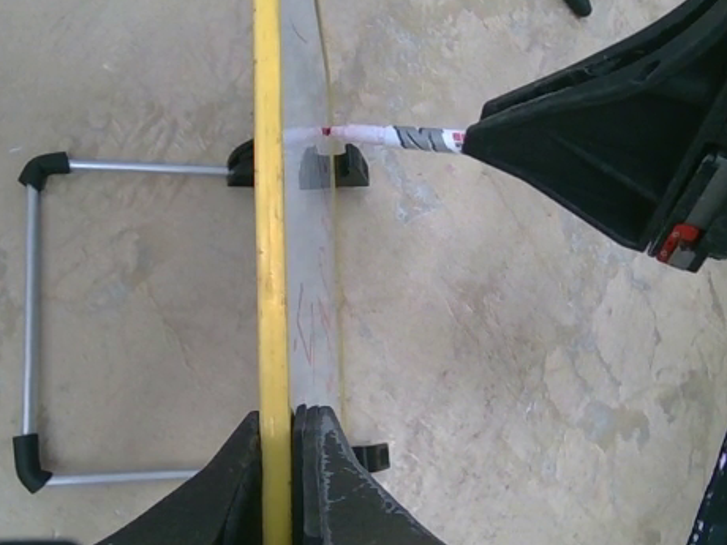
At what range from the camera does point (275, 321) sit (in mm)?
126

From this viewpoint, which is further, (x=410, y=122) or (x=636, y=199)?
(x=410, y=122)

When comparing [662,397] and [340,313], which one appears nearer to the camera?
[340,313]

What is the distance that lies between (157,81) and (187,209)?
0.07m

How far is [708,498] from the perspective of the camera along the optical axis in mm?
411

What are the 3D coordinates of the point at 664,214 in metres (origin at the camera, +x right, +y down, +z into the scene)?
(0.101, -0.020, 0.235)

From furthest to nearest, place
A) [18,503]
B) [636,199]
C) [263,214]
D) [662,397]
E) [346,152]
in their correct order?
[662,397]
[346,152]
[18,503]
[636,199]
[263,214]

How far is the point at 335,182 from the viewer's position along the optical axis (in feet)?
1.20

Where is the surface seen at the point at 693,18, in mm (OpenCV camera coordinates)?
(104, -81, 224)

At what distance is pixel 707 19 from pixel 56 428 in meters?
0.30

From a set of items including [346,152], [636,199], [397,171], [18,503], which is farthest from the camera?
[397,171]

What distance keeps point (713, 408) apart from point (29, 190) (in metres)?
0.41

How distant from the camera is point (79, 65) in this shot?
0.34 m

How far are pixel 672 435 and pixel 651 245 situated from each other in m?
0.22

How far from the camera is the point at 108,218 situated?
0.33 m

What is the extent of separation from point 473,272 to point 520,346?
5.0cm

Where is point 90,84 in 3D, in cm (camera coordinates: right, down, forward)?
(-13.9, -9.5, 34.1)

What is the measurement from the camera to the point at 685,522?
1.323ft

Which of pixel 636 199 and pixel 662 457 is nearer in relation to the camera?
pixel 636 199

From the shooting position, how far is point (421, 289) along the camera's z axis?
0.38 m

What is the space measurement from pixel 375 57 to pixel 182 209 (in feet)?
0.48

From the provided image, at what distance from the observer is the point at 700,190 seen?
22.1 centimetres

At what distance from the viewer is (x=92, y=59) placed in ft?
1.13
